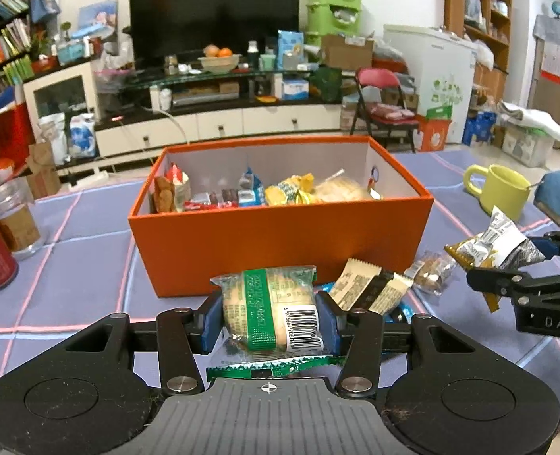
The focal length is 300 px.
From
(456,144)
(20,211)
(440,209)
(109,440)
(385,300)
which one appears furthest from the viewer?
(456,144)

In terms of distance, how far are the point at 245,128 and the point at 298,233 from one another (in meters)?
1.370

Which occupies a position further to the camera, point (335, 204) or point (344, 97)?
point (344, 97)

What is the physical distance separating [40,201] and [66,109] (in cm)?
127.9

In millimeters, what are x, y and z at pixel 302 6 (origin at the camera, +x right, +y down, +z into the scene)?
(168, -1549, 1657)

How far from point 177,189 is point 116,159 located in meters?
1.358

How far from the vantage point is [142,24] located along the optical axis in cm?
128.2

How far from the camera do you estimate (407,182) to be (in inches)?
11.88

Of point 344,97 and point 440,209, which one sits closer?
point 440,209

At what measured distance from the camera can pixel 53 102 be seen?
4.028ft

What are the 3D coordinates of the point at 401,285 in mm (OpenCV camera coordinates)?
(107, 51, 243)

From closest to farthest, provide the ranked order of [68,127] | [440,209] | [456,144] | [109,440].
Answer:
[109,440] < [440,209] < [68,127] < [456,144]

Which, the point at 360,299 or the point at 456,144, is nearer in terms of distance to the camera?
the point at 360,299

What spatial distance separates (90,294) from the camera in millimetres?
283

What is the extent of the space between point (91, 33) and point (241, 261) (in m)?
1.982

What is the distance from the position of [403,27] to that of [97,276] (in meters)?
2.163

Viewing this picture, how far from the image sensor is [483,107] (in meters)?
1.893

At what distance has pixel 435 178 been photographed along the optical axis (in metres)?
0.524

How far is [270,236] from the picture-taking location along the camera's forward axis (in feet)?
0.842

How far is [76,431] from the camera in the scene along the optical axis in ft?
0.126

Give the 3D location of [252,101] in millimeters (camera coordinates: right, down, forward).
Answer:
(-144, -681, 1491)

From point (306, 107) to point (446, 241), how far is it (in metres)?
1.337

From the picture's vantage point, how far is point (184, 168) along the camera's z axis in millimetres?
376
